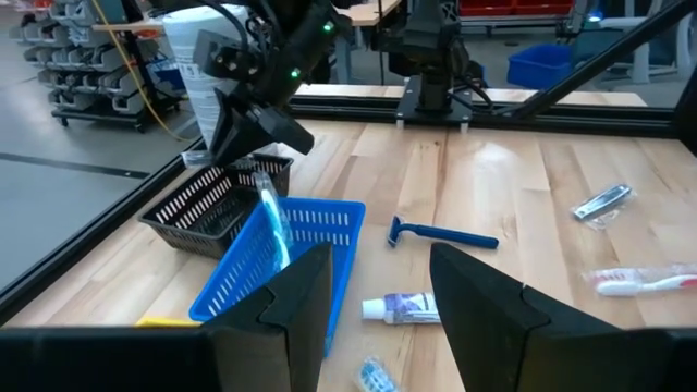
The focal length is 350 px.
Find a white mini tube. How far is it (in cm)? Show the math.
Position in the image: (400, 308)
Endpoints: (401, 294), (401, 323)
Size in pixels = 323 - 294 = 29 px
Real size ~ 2.5 cm
Distance from the camera = focal length * real size / size in pixels = 350 * 2.5 / 29 = 30.2 cm
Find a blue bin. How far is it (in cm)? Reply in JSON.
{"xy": [325, 219], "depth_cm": 37.1}
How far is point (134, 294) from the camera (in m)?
0.357
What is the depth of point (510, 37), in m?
4.238
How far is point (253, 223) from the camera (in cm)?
34.9
